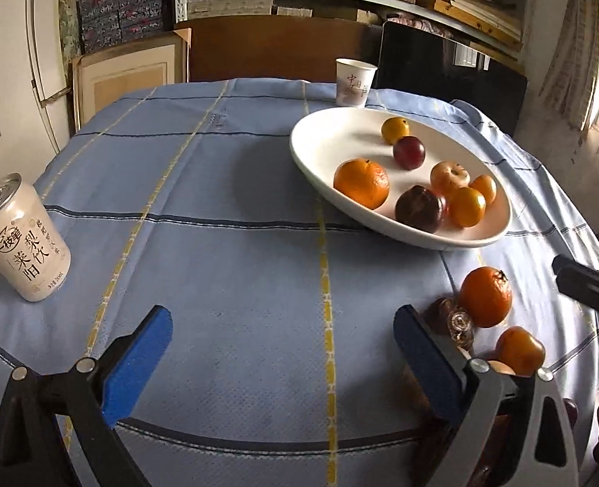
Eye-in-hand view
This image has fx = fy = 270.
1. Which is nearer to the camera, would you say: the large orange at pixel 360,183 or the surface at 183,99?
Of the large orange at pixel 360,183 and the surface at 183,99, the lower depth value goes to the large orange at pixel 360,183.
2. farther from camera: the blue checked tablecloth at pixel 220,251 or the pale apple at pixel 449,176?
From the camera's viewpoint, the farther of the blue checked tablecloth at pixel 220,251 and the pale apple at pixel 449,176 is the pale apple.
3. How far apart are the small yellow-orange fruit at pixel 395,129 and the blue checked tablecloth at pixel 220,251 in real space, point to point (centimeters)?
A straight line from the small yellow-orange fruit at pixel 395,129 to the blue checked tablecloth at pixel 220,251 would be 26 centimetres long.
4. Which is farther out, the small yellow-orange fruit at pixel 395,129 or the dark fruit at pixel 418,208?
Out of the small yellow-orange fruit at pixel 395,129 and the dark fruit at pixel 418,208, the one further from the camera is the small yellow-orange fruit.
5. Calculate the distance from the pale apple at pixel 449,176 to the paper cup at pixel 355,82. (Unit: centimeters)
The pale apple at pixel 449,176 and the paper cup at pixel 355,82 sit about 26 centimetres from each other.
